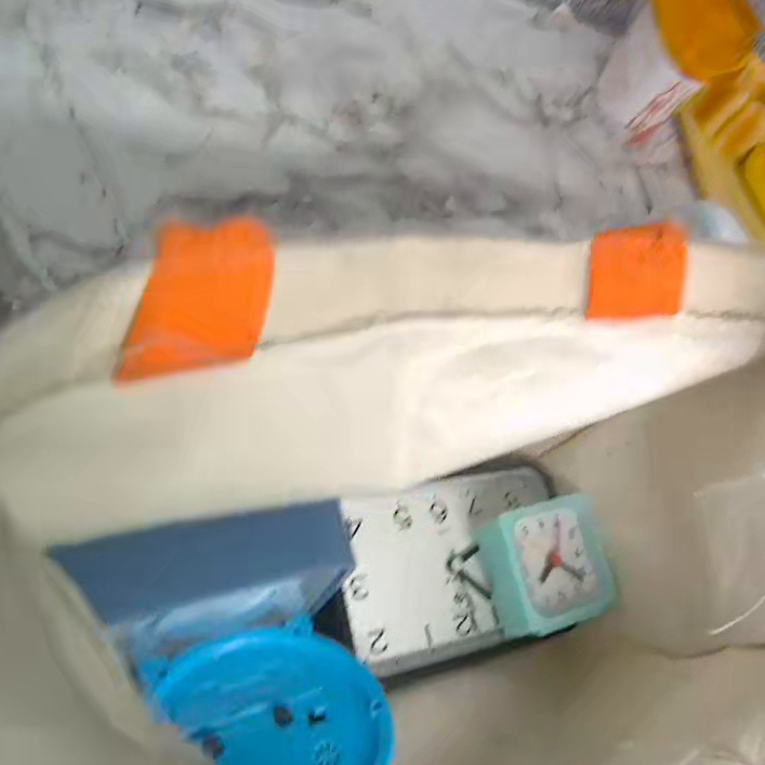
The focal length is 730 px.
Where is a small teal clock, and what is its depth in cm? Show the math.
Position in the image: (538, 548)
Edges: (489, 584), (602, 549)
Apparent size = sqrt((602 - 489)^2 + (584 - 549)^2) = 118 px
Physical size ≈ 6.5 cm
Distance = focal length * physical size / apparent size = 730 * 6.5 / 118 = 40.2 cm
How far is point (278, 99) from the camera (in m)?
0.450
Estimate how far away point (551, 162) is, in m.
0.559
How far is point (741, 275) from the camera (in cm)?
27.3
